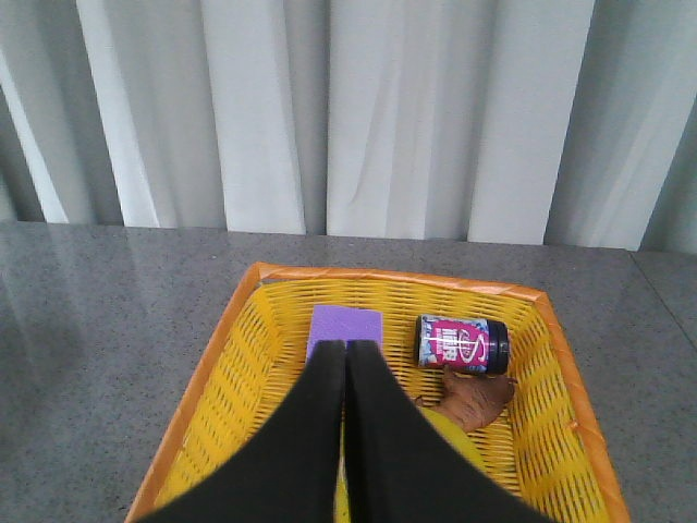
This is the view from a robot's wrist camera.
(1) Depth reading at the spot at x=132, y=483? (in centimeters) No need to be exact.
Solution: 40 centimetres
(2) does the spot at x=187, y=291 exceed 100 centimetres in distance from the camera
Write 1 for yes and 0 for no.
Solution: 0
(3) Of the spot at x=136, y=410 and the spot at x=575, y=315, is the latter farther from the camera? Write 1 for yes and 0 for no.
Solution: 1
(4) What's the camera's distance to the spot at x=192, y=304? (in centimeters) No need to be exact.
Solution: 57 centimetres
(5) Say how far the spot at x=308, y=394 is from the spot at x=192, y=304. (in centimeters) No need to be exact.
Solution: 51 centimetres
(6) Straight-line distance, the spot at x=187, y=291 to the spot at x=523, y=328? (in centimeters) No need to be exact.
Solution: 35 centimetres
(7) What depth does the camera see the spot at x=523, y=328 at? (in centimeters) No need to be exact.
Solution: 50 centimetres
